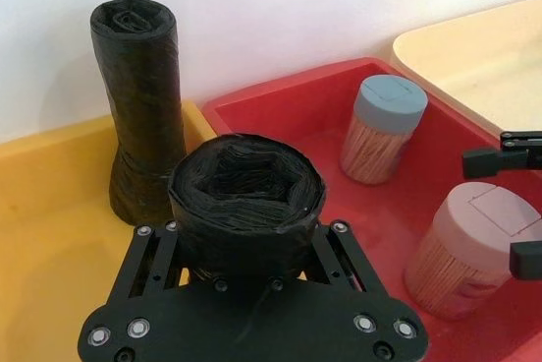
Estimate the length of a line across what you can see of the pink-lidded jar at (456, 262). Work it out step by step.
Actual size ≈ 9.4 cm
Edge pixels: (421, 306), (513, 194)
Size in the image = sqrt((513 - 421)^2 + (306 - 194)^2) = 145 px
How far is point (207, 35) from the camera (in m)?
0.283
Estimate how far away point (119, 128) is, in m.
0.242
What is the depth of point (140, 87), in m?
0.211
